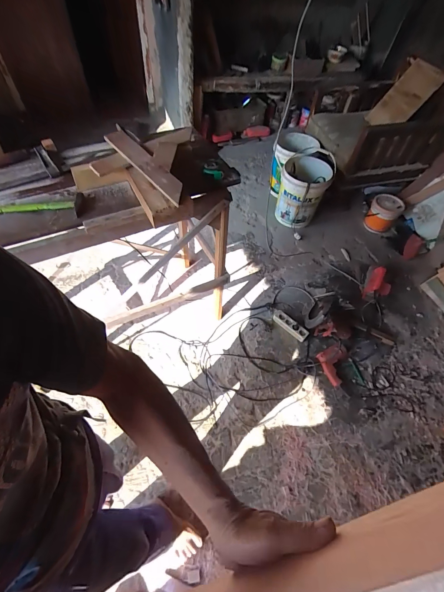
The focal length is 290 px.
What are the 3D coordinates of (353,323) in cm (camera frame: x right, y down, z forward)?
(71.1, 15.2, 159.1)

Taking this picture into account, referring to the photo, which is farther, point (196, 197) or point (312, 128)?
point (312, 128)

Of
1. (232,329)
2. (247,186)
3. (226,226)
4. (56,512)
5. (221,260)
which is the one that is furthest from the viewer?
(247,186)

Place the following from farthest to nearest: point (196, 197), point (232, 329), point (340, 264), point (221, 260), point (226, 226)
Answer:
point (340, 264), point (232, 329), point (221, 260), point (226, 226), point (196, 197)

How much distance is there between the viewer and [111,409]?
1.292 feet

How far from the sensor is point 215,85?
2.11 metres

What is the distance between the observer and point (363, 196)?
2128mm

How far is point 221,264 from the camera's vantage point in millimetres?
1187

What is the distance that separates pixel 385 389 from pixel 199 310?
993mm

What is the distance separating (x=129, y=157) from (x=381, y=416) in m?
1.45

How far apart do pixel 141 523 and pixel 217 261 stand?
0.86m

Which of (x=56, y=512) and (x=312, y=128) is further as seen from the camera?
(x=312, y=128)

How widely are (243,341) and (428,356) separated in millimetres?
970

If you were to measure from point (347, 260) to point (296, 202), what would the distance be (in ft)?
1.66

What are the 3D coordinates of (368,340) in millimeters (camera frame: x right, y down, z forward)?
(778, 237, 1555)

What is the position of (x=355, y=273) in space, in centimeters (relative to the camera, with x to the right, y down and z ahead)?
(82.2, -14.1, 180.8)

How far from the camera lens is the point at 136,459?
1.19 metres

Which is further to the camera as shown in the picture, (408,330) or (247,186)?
(247,186)

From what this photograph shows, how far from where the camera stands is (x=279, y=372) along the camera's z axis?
4.625 ft

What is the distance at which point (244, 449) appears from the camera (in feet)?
3.98

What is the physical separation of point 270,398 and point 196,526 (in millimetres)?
558

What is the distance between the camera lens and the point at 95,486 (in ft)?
1.51

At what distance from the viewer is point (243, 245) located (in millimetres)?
1879
